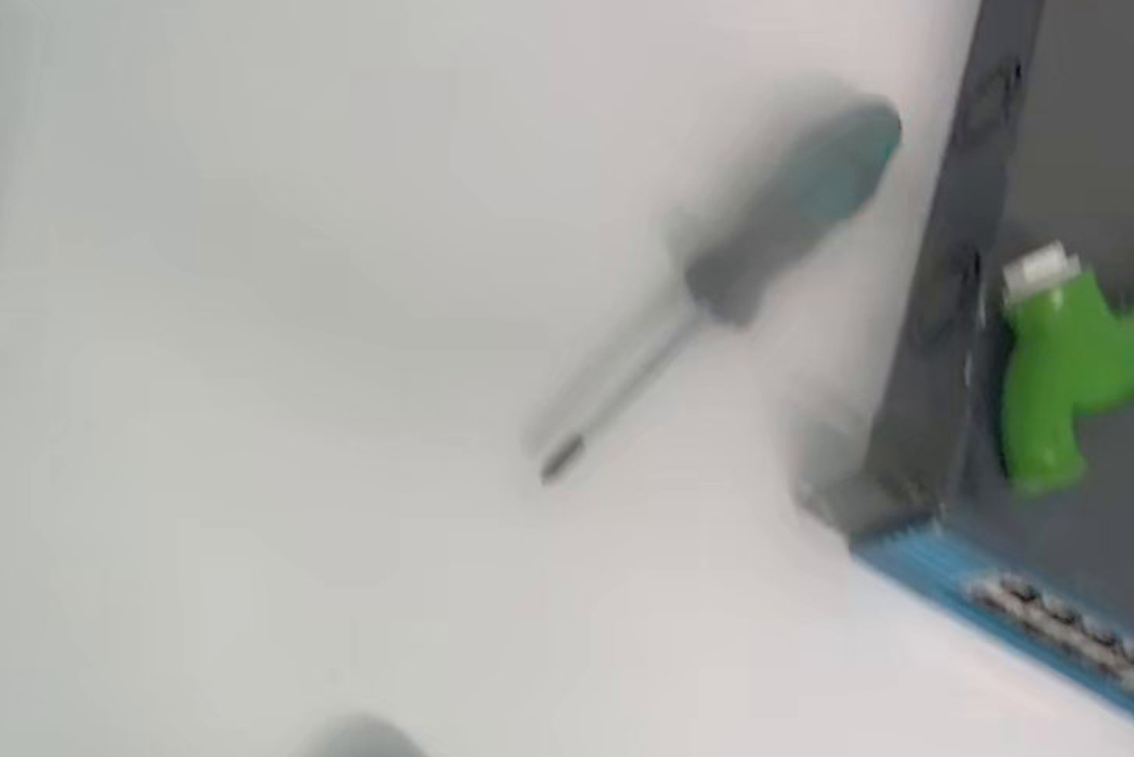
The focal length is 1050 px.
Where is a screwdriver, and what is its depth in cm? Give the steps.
Pixel: (822, 181)
Edges: (541, 466), (893, 109)
Span in the image = √((893 - 541)² + (466 - 109)²) = 501 px
Real span ≈ 16.0 cm
Distance = focal length × real span / span in the image = 1050 × 16.0 / 501 = 33.5 cm
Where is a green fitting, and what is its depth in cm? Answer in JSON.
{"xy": [1092, 350], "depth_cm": 28.9}
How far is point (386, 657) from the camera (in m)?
0.26
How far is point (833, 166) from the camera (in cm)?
33.0
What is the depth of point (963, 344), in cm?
30.4
